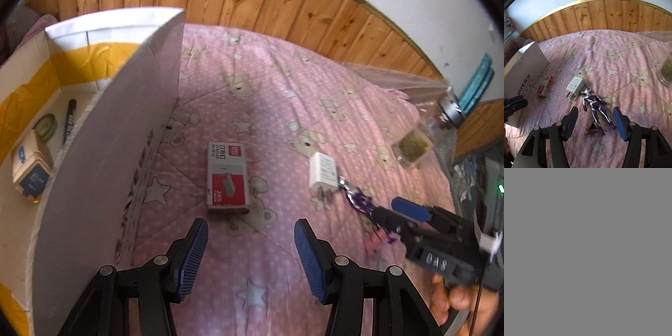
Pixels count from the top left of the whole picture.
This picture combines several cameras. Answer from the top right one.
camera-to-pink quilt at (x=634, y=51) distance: 240 mm
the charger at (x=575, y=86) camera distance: 185 mm
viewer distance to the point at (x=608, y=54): 254 mm
